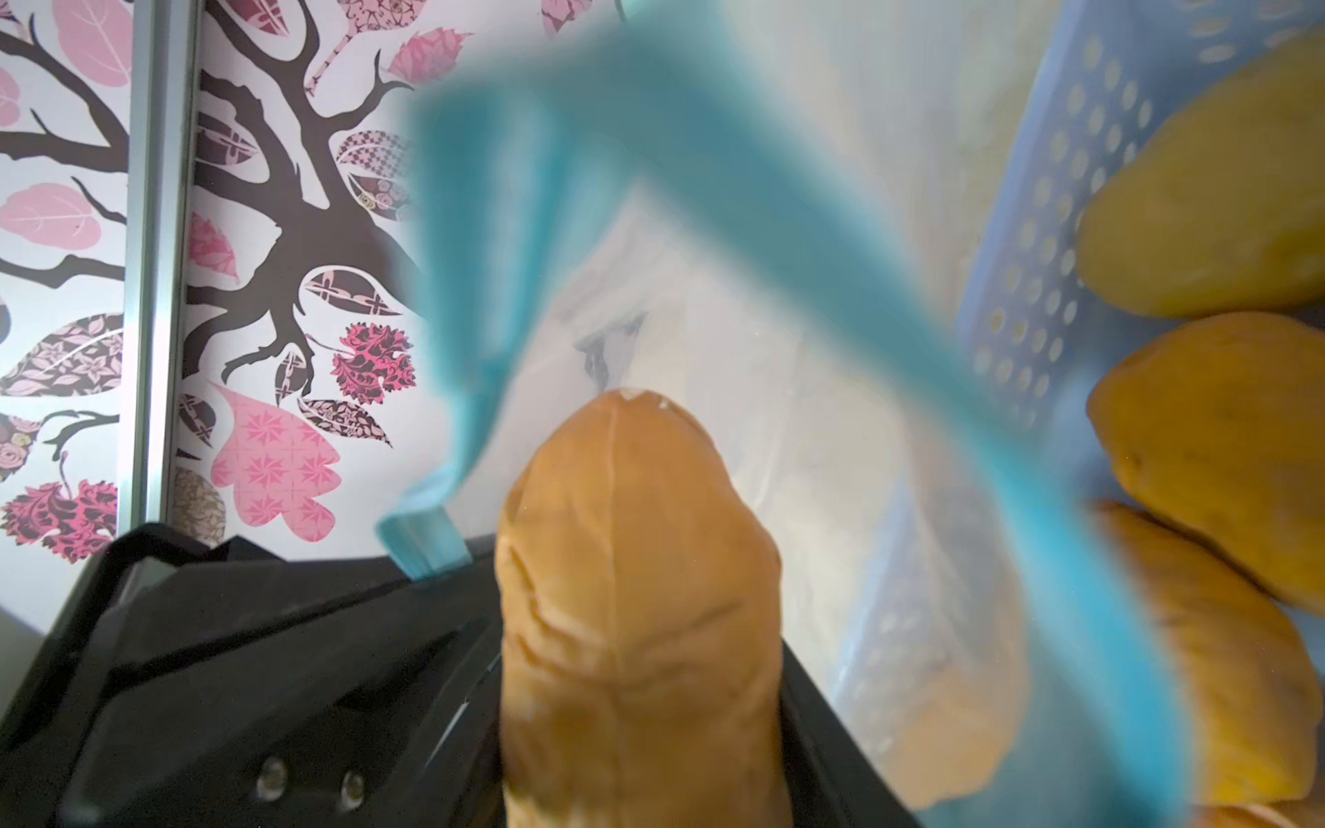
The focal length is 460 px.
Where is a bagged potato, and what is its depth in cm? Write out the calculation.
Position in the image: (637, 556)
Edges: (503, 615), (779, 607)
Span in the image = sqrt((779 - 503)^2 + (615 - 607)^2) = 276 px
Physical span: about 4.5 cm
Depth = focal length * physical span / span in the image = 460 * 4.5 / 276 = 7.5 cm
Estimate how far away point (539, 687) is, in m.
0.070
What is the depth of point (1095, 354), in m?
0.191
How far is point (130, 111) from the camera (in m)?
0.362
